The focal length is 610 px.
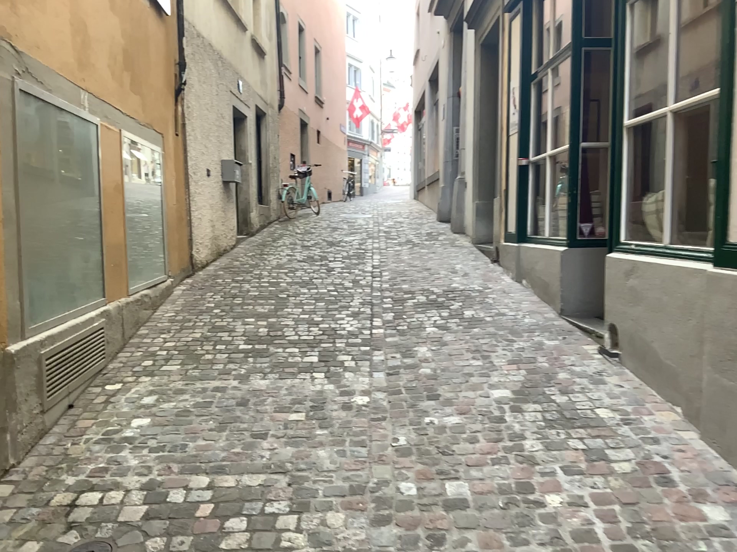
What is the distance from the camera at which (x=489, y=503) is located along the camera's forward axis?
2.37m

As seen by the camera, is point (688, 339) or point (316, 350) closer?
point (688, 339)

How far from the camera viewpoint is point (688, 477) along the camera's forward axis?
2488 mm

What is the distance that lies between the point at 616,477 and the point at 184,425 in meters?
2.06

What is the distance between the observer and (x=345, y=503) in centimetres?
243

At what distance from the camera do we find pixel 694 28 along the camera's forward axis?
3584 millimetres

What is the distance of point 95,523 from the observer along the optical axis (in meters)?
2.36

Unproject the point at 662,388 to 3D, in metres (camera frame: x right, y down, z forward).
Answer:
(1.58, 0.59, 3.24)

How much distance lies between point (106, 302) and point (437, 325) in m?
2.39

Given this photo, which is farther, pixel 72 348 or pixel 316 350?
pixel 316 350

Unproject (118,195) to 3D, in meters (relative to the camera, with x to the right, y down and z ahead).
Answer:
(-1.75, -0.58, 4.41)

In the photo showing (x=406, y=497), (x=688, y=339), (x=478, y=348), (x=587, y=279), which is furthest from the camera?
(x=587, y=279)

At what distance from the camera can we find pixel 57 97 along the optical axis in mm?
3377

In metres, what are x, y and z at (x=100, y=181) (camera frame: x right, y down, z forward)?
(-1.76, -0.64, 4.13)

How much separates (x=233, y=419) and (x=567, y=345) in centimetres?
226

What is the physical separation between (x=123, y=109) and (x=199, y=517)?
334 cm

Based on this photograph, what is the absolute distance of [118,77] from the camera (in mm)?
4504

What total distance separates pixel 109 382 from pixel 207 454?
1233 millimetres

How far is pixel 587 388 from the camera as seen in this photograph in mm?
3387

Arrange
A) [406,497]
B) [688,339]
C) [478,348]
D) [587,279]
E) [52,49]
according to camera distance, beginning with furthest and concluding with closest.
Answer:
1. [587,279]
2. [478,348]
3. [52,49]
4. [688,339]
5. [406,497]

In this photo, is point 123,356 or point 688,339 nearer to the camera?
point 688,339

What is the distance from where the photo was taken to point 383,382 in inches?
144

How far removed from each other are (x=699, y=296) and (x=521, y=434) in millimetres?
1028
